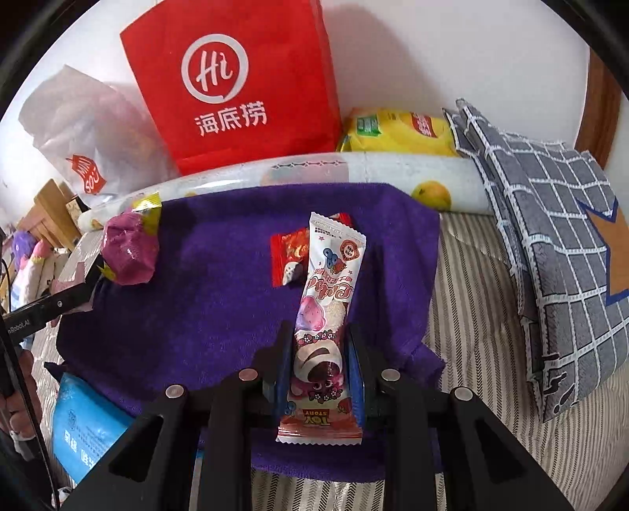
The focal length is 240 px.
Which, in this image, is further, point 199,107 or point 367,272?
point 199,107

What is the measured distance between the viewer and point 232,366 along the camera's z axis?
147mm

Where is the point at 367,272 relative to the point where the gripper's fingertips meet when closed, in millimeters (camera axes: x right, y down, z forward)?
(33, -33, 41)

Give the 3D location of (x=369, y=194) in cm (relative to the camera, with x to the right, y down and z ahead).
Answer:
(4.1, -6.0, 18.9)

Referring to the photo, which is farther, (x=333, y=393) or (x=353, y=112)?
(x=353, y=112)

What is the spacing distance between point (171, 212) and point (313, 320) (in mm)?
223

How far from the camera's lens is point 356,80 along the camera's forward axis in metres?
0.260

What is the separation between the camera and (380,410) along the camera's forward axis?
0.064m

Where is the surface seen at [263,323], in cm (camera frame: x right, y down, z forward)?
(-3.9, 3.9, 16.4)

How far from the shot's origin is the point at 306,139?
0.745 ft

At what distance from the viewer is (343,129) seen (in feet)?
0.811

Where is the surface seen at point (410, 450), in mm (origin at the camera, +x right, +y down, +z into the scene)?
(22, 45, 44)

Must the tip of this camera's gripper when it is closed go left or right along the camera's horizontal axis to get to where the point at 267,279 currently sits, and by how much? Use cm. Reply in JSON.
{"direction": "left", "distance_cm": 4.1}

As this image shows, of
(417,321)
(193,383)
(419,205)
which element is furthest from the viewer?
(419,205)

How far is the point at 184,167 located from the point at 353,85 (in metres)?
0.262

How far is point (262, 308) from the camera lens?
0.171m

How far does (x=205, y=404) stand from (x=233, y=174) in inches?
8.45

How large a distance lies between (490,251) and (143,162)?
0.444m

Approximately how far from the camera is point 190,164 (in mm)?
272

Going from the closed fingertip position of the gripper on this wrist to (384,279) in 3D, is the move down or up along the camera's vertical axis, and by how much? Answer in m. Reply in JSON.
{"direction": "up", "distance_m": 0.029}

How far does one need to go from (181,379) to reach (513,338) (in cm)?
24.9

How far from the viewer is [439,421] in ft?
0.199

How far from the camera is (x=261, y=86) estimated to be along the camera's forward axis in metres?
0.182

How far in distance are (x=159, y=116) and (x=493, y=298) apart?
1.326 ft

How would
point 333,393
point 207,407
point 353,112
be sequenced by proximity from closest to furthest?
point 207,407 < point 333,393 < point 353,112

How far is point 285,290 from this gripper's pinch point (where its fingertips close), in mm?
57

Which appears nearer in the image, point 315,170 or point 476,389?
point 476,389
